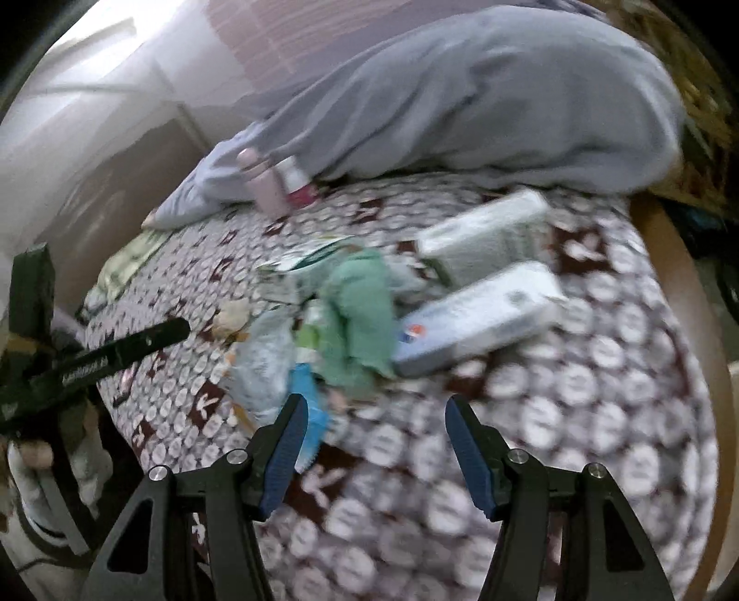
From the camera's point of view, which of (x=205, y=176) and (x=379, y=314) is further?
(x=205, y=176)

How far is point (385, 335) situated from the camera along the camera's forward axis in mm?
201

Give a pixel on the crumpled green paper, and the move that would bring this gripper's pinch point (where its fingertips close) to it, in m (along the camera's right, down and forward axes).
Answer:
(358, 315), offset (-0.011, -0.046, 0.075)

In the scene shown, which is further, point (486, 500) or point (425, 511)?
point (425, 511)

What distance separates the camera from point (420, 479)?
14.4 centimetres

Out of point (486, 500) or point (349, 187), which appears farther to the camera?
point (349, 187)

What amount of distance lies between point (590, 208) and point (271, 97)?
0.60m

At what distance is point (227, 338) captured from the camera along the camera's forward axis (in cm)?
33.0

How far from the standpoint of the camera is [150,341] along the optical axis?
15.6 cm

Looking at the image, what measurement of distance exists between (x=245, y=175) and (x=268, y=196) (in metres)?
0.07

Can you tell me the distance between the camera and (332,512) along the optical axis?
152mm

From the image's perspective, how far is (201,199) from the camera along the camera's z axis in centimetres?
78.0

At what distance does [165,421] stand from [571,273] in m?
0.47

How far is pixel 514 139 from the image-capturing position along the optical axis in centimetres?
20.7

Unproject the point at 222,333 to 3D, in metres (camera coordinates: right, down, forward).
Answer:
(-0.186, 0.007, 0.322)

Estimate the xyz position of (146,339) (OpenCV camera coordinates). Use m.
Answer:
(-0.157, 0.008, 0.153)

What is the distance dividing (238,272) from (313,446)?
1.215 ft

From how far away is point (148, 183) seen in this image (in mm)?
1149
